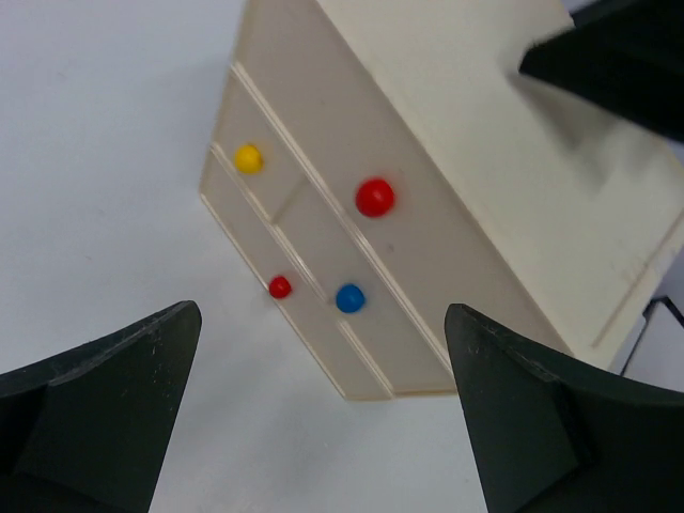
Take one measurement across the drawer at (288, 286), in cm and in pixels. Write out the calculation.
Actual span: about 22.4 cm
Endpoints: (204, 170), (369, 398)
Span in pixels = sqrt((369 - 204)^2 + (398 - 170)^2) = 281 px
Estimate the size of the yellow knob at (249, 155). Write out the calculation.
Actual span: about 1.7 cm
Endpoints: (249, 144), (249, 173)
Span in pixels = 173 - 144 = 29 px
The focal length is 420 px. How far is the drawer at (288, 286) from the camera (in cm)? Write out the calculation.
Distance from the camera = focal length * actual span / span in pixels = 420 * 22.4 / 281 = 33.5 cm
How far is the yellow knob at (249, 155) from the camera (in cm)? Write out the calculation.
Distance from the camera = focal length * actual span / span in pixels = 420 * 1.7 / 29 = 24.6 cm
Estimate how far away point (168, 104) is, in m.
0.39
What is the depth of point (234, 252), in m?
0.37
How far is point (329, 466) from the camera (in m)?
0.35
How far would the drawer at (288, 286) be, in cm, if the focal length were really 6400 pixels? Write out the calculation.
Distance from the camera = focal length * actual span / span in pixels = 6400 * 22.4 / 281 = 510.2 cm
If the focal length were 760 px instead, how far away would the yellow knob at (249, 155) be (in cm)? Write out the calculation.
Distance from the camera = focal length * actual span / span in pixels = 760 * 1.7 / 29 = 44.6 cm
